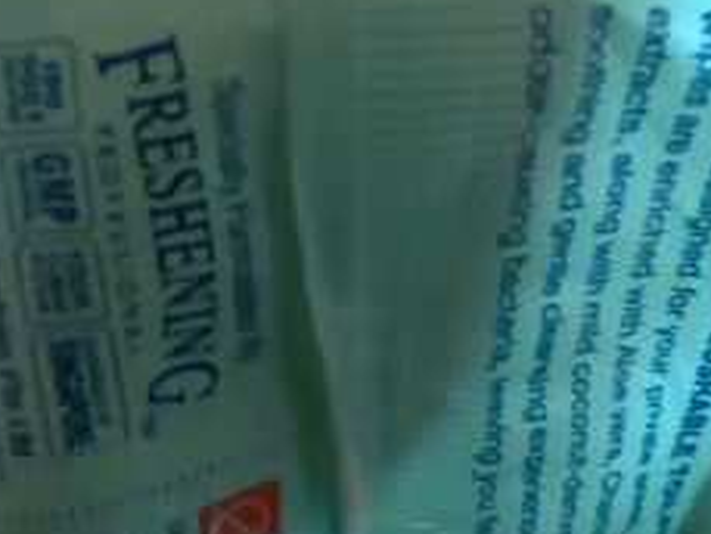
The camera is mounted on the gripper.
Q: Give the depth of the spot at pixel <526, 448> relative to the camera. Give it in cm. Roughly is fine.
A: about 7 cm
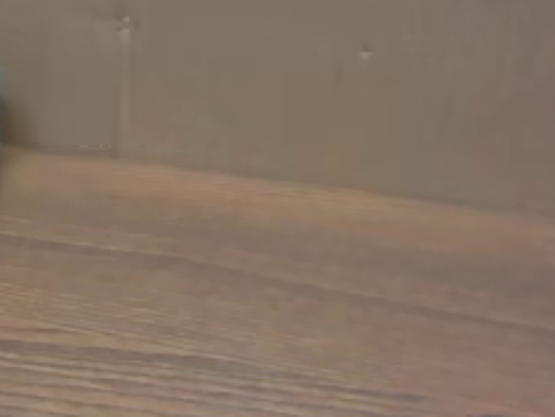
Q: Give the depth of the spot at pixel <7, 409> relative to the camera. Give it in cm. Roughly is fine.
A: about 35 cm
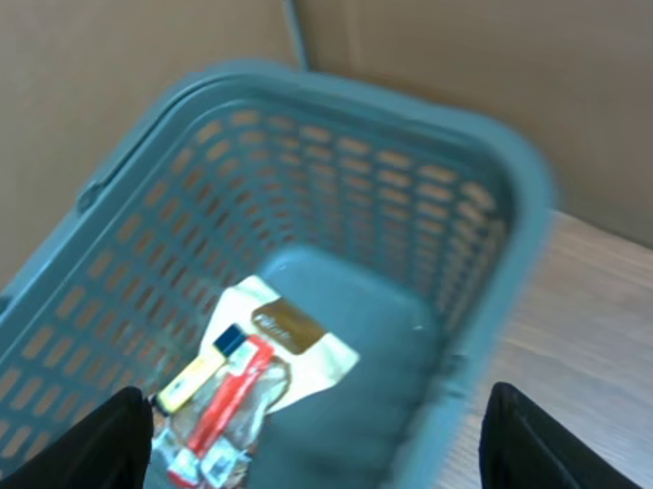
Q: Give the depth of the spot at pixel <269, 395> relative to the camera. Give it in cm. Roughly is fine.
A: about 47 cm
